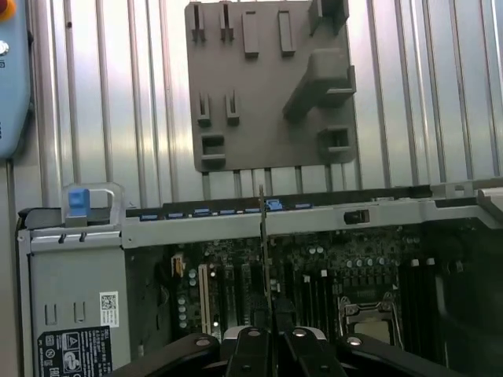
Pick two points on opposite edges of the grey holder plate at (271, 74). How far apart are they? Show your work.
Real span ≈ 20.2 cm
Edge pixels: (189, 87), (353, 78)
Span in the image = √((353 − 189)² + (87 − 78)²) = 164 px
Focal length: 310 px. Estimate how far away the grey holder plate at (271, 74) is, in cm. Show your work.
Depth = focal length × real span / span in the image = 310 × 20.2 / 164 = 38.2 cm
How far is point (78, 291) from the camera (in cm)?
22.2
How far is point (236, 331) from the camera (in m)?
0.12
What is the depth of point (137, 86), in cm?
39.4
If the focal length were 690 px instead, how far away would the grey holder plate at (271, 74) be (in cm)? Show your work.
Depth = focal length × real span / span in the image = 690 × 20.2 / 164 = 85.0 cm
